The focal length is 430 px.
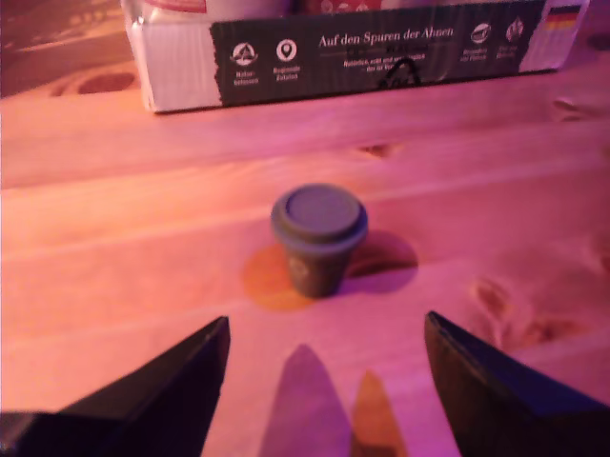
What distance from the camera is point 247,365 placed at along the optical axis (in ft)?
0.53

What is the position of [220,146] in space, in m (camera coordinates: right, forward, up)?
(-0.049, 0.258, 0.049)

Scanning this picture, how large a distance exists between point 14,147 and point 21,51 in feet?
0.45

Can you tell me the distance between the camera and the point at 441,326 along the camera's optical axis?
0.387 feet

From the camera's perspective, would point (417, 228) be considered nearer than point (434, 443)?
No

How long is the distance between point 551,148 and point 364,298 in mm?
168

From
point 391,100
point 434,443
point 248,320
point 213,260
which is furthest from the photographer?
point 391,100

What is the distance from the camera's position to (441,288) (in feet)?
0.62

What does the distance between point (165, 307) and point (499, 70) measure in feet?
0.95

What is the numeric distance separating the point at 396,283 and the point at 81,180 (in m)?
0.17

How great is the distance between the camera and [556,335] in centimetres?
17.3

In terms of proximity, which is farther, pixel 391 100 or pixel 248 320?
pixel 391 100

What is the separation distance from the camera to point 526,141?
270 mm

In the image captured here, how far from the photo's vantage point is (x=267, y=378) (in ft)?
0.52

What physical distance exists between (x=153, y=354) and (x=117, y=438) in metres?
0.09

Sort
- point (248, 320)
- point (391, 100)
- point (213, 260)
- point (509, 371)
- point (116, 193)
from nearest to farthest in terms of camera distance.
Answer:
1. point (509, 371)
2. point (248, 320)
3. point (213, 260)
4. point (116, 193)
5. point (391, 100)

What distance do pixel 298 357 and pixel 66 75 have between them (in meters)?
0.28

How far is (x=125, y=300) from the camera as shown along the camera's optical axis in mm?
180

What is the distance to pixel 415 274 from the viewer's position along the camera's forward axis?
193 mm

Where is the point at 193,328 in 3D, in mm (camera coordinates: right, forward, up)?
(-44, 171, -40)

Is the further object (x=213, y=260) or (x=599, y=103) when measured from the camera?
(x=599, y=103)

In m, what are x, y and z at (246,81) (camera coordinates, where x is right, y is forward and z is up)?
(-0.036, 0.275, 0.094)

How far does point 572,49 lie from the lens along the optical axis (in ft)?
1.21
